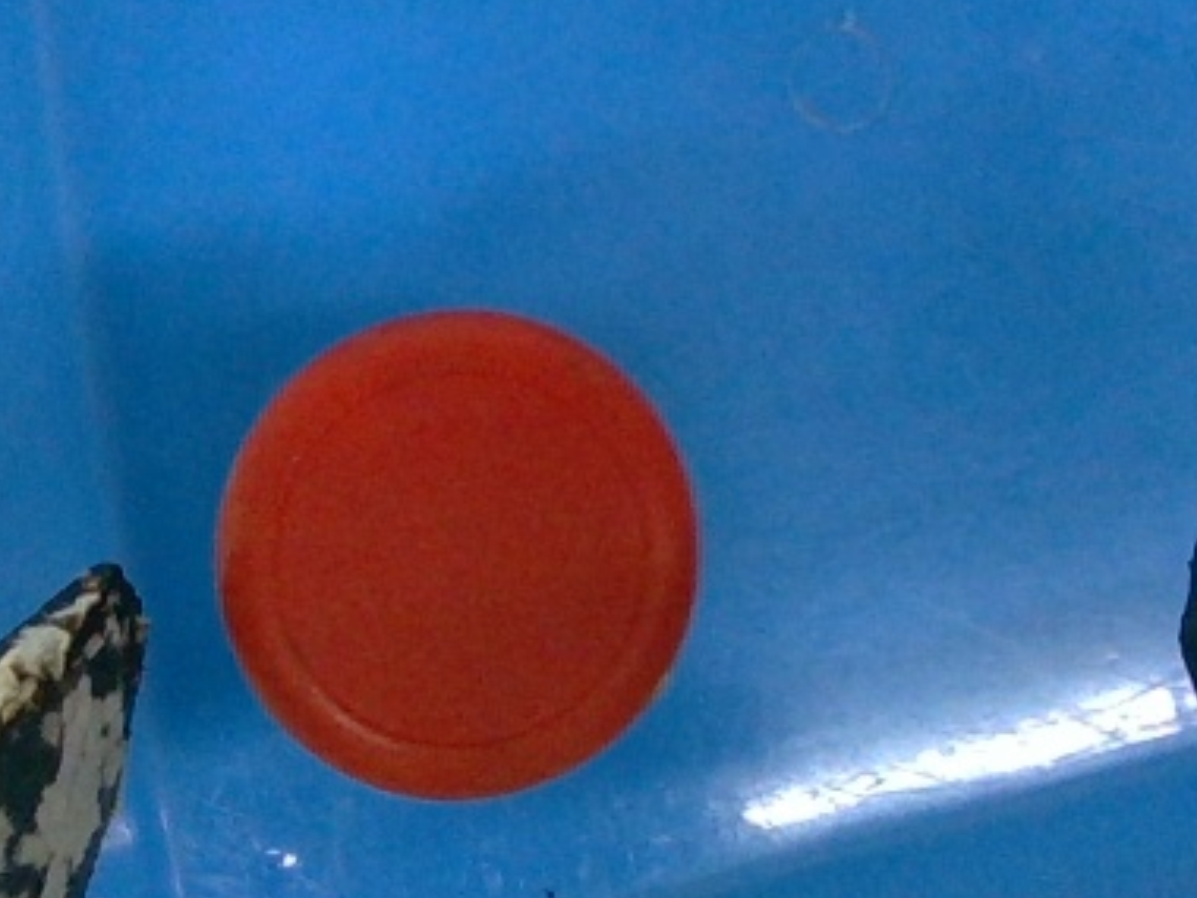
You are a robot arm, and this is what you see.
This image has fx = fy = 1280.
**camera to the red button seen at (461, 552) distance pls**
Looks like 9.7 cm.

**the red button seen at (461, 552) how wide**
I'd say 3.7 cm.

